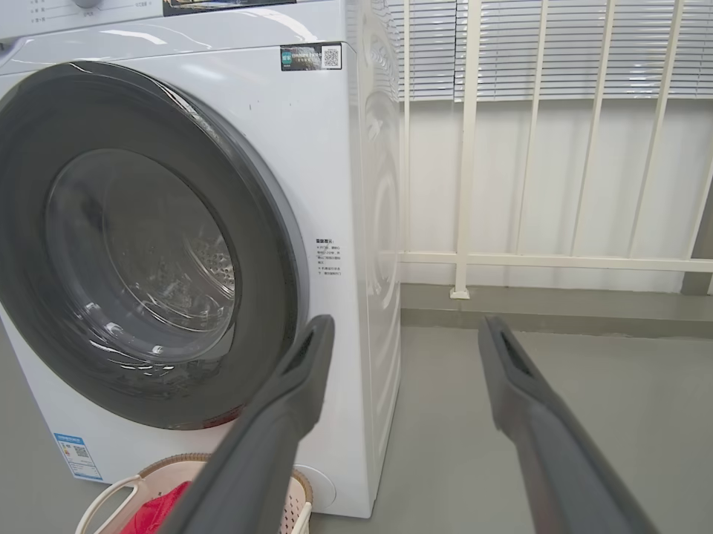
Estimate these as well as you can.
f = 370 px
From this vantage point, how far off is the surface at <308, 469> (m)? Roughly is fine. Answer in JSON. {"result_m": 0.55}
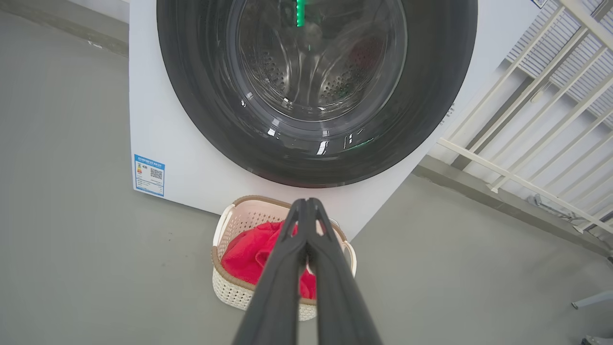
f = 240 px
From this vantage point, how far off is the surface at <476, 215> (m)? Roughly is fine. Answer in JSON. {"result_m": 1.26}
